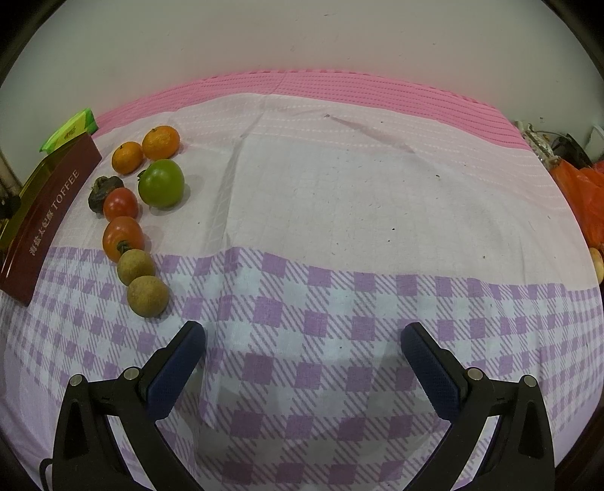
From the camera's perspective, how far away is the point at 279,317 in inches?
4.32

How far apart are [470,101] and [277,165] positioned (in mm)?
450

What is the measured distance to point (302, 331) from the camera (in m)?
0.110

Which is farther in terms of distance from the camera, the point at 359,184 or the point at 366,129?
the point at 366,129

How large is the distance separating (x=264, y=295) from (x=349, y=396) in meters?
0.065

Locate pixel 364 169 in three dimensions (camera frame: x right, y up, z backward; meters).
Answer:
(0.049, 0.071, -0.174)

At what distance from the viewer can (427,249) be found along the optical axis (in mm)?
137

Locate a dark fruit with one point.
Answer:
(98,192)

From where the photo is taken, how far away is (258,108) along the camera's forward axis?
229 millimetres

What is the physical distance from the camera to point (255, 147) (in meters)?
0.186

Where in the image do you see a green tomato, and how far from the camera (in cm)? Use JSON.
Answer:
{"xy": [161, 183], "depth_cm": 13.6}

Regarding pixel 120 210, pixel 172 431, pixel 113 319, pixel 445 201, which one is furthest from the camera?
pixel 445 201

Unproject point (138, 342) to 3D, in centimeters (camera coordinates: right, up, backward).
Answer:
(-9.7, -5.0, -10.4)

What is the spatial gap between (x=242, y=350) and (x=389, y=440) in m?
0.086

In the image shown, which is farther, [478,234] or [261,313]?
[478,234]

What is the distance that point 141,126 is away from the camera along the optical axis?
24.5 cm

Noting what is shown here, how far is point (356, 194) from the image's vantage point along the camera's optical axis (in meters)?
0.159

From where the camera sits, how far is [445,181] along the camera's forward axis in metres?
0.170

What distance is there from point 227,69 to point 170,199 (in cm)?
36.1
